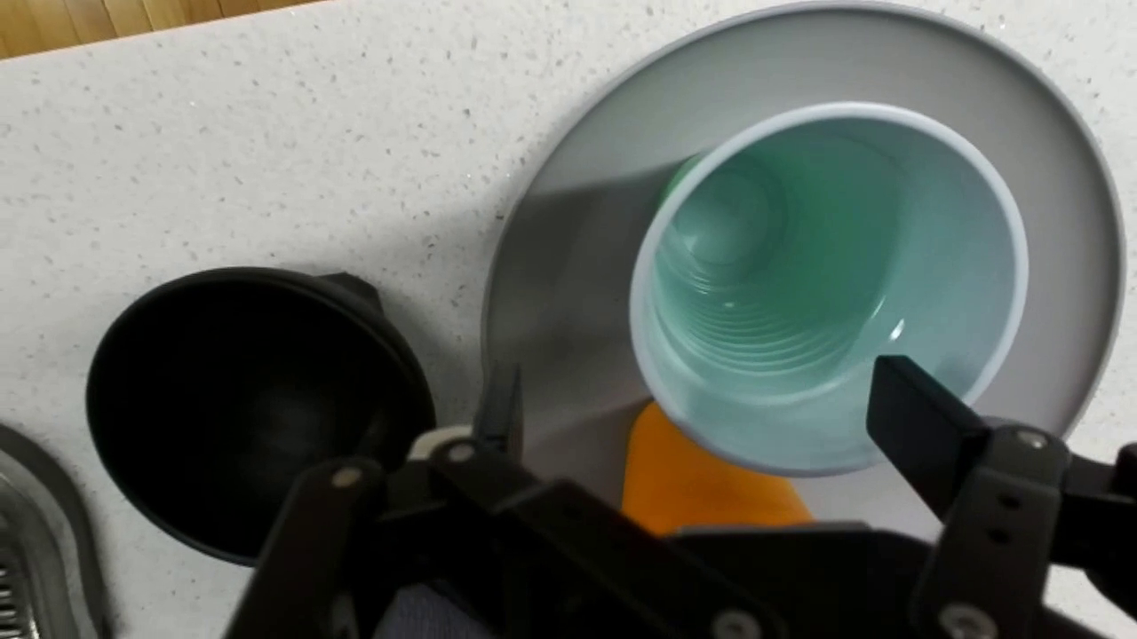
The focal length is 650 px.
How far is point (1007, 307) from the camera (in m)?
0.155
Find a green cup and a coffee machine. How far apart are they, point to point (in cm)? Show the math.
Green cup: pixel (817, 284), depth ≈ 22.6 cm
Coffee machine: pixel (27, 546), depth ≈ 27.9 cm
Gap in the image plane ≈ 33.8 cm
Depth gap = 27.9 - 22.6 = 5.3 cm
Distance = sqrt(gap in the image plane^2 + depth gap^2) = sqrt(33.8^2 + 5.3^2) = 34.2 cm
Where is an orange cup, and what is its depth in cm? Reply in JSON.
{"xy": [706, 493], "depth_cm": 21.3}
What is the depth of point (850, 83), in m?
0.249
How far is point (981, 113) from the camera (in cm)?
25.1
